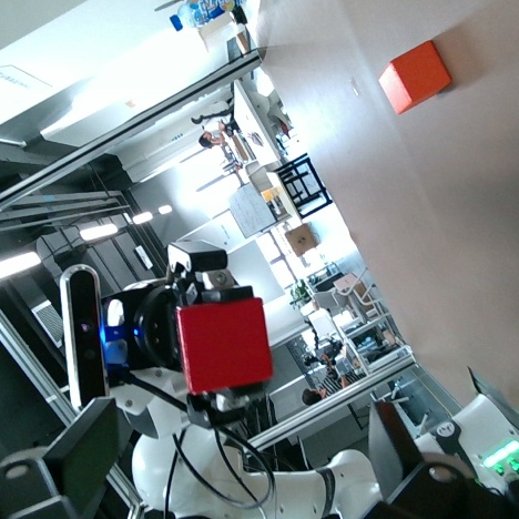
how much do we shift the wrist sideways to center the fingers on the red block at (413, 75)
Measure in centimetres. Tell me briefly. Something like 15.5 centimetres right.
For this image, determine the depth of the red block at (413, 75). Measure in centimetres. Tell me briefly. The depth is 44.2 centimetres.
In this wrist-cam shot, should you move up or down to point straight at the red block at (413, 75)? Tell me briefly. Go up.
